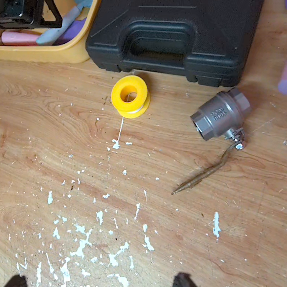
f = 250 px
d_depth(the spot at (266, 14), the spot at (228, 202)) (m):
0.06
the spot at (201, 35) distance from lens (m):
0.34
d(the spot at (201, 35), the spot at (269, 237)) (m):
0.24
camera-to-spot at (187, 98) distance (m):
0.39
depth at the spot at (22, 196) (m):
0.41
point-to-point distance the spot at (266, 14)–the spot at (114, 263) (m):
0.40
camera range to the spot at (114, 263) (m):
0.35
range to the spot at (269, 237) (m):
0.32
